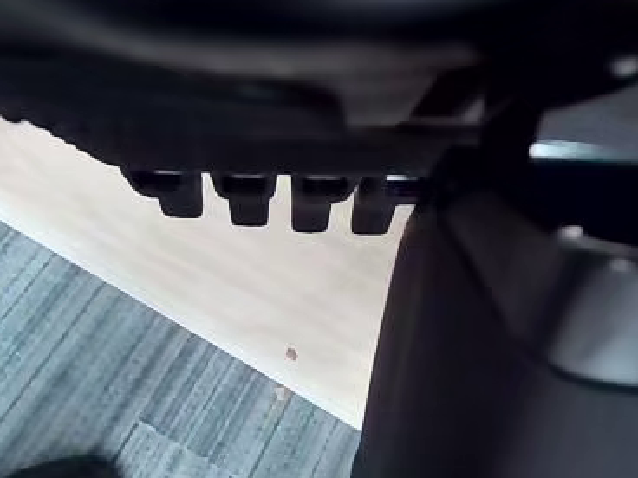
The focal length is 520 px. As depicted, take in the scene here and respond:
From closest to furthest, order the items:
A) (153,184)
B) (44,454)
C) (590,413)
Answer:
(590,413), (153,184), (44,454)

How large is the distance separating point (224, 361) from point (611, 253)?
1.883ft

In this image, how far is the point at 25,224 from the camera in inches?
21.51

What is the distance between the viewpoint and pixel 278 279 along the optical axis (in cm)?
55.8

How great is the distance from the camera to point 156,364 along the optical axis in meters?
0.558

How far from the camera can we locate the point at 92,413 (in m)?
0.521

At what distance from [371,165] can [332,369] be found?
0.506 m

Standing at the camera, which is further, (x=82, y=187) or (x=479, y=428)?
(x=82, y=187)

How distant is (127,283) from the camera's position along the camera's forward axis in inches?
21.81

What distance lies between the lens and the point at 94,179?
0.538 meters

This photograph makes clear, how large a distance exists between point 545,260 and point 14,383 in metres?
0.595

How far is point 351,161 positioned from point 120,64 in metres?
0.027

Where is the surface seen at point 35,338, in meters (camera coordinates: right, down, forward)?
(-0.305, 0.107, 0.532)

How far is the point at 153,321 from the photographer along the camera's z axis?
22.59 inches

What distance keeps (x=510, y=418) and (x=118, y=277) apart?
0.560 m

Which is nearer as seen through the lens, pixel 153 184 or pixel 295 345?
pixel 153 184

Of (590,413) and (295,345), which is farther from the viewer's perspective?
(295,345)

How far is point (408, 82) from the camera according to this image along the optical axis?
0.050m

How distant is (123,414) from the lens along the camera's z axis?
529mm

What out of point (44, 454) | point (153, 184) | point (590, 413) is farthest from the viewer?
point (44, 454)

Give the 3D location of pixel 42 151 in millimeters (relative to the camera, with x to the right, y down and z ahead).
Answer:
(-286, -90, 530)

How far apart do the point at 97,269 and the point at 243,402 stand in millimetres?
220

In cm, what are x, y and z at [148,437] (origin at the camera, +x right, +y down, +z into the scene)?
(-18.3, 21.3, 52.8)
